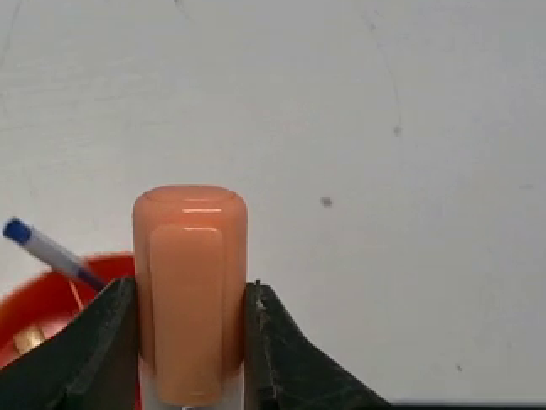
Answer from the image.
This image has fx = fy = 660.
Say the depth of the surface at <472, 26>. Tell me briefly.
Maybe 49.0 cm.
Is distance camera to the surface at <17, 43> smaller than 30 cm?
no
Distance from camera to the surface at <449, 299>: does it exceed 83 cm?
no
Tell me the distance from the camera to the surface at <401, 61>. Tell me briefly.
That's 46.2 cm.
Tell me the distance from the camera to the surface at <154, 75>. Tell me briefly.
40.7 cm from the camera.
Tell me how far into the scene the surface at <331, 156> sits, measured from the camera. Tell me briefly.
Approximately 42.4 cm.
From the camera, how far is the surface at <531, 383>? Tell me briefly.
I'd say 41.1 cm.
